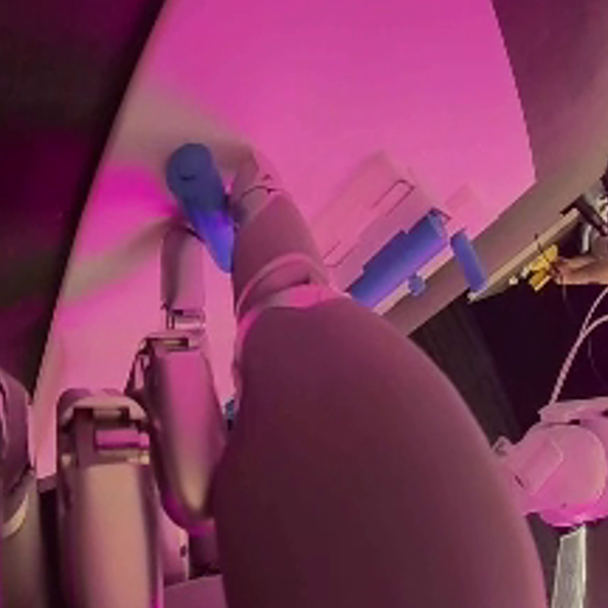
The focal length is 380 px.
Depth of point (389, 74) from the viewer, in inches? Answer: about 4.7 in
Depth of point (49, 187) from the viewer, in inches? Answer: about 3.3 in
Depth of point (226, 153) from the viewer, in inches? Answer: about 4.3 in
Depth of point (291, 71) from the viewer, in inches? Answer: about 3.9 in
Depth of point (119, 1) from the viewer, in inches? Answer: about 2.5 in
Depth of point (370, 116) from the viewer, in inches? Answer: about 5.3 in
